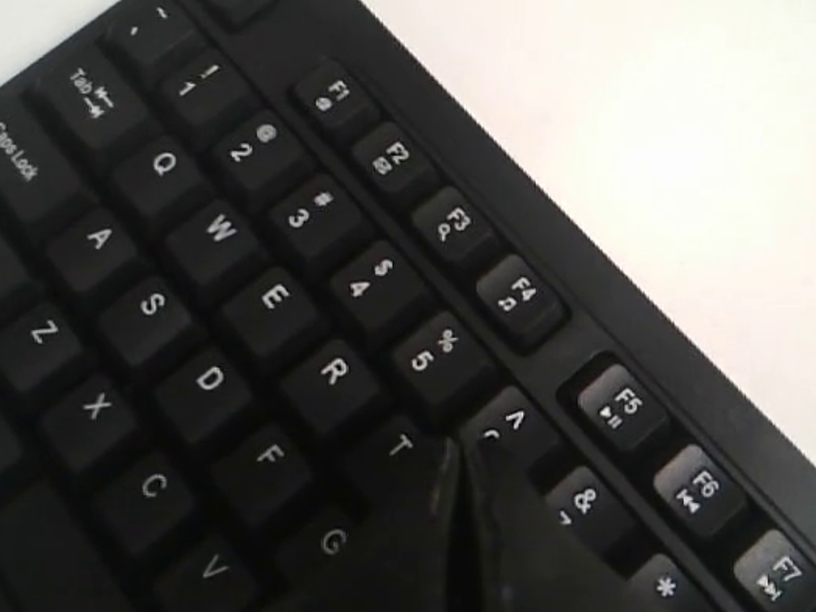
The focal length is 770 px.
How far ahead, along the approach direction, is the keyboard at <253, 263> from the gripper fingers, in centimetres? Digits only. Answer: 4.3
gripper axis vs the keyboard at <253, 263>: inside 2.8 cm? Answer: No.
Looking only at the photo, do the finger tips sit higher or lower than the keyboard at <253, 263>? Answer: Lower.
